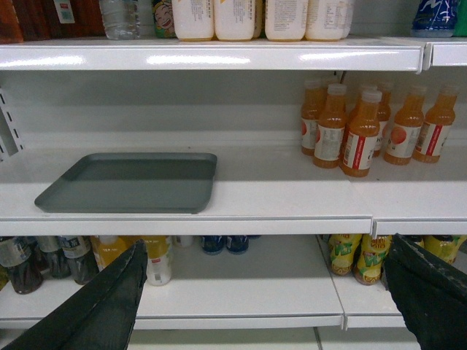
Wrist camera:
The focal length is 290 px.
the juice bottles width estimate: 6.4 centimeters
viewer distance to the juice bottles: 63.6 centimeters
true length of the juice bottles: 19.6 centimeters
